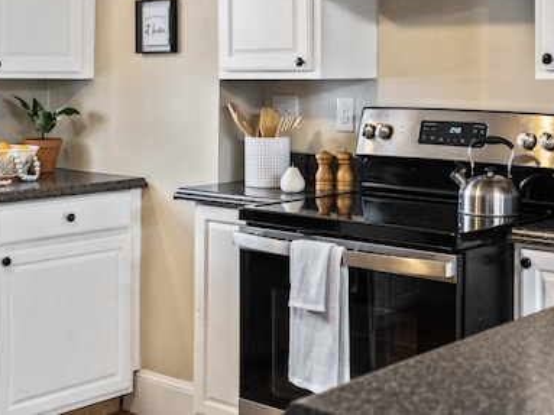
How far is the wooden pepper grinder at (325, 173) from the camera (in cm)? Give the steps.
Edge pixels: (324, 150), (324, 195)
Real size ≈ 15.5 cm
Apparent size = 195 − 150 = 45 px
Focal length ≈ 990 px
Distance from the camera = focal length × real size / apparent size = 990 × 15.5 / 45 = 341.0 cm
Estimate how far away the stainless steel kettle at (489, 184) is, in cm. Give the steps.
Edge pixels: (485, 136), (485, 217)
Real size ≈ 23.3 cm
Apparent size = 217 − 136 = 81 px
Distance from the camera = focal length × real size / apparent size = 990 × 23.3 / 81 = 284.8 cm
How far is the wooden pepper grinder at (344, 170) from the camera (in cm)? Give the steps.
Edge pixels: (344, 151), (344, 193)
Real size ≈ 14.5 cm
Apparent size = 193 − 151 = 42 px
Distance from the camera = focal length × real size / apparent size = 990 × 14.5 / 42 = 341.8 cm
